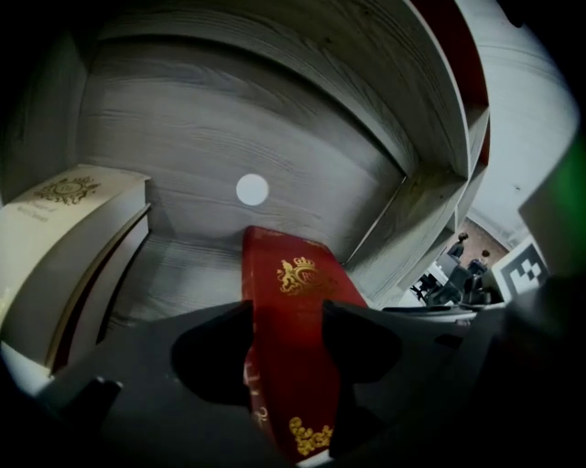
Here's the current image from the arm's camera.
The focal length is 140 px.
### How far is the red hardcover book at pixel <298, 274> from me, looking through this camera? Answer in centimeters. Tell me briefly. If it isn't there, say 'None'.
Roughly 17.5 cm.

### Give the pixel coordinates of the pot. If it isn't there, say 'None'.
None

